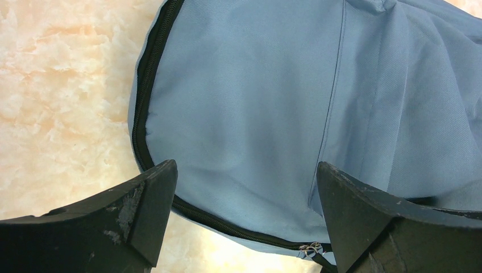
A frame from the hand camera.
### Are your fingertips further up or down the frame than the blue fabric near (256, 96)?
The fingertips are further down in the frame.

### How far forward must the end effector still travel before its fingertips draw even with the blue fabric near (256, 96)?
Close to 10.4 cm.

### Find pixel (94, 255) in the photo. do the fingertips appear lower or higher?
In the photo, the fingertips appear higher than pixel (94, 255).

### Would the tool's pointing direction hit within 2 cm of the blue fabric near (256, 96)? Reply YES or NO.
NO

